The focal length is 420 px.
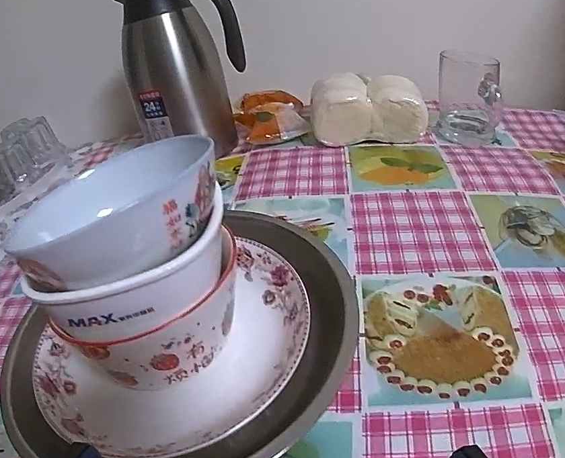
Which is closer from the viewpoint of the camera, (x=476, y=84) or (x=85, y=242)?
(x=85, y=242)

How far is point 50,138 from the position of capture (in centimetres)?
66.0

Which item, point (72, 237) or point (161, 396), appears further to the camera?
point (161, 396)

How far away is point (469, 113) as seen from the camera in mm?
486

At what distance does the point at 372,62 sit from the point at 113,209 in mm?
546

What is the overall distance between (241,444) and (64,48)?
74.9 cm

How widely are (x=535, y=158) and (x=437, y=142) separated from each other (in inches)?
5.18

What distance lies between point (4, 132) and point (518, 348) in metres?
0.867

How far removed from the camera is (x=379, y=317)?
0.950 feet

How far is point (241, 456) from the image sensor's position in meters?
0.158

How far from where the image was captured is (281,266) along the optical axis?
26.7cm

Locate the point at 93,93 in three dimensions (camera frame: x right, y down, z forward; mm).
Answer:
(-340, -270, 687)

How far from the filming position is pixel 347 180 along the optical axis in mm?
447

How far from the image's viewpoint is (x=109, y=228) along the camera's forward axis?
0.479ft

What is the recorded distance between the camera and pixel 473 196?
0.401m

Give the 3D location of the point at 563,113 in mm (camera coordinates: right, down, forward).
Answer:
(473, -229, 576)

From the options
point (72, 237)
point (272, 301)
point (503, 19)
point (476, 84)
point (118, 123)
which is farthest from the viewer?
point (118, 123)

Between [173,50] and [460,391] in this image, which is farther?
[173,50]

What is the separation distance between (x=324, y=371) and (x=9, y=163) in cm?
62.3

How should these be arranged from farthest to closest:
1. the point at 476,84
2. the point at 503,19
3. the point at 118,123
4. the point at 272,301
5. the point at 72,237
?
the point at 118,123, the point at 503,19, the point at 476,84, the point at 272,301, the point at 72,237

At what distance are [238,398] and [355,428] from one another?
0.242 ft

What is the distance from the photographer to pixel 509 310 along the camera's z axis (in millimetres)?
277

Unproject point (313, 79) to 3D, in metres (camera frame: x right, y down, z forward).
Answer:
(0.051, -0.254, 0.664)
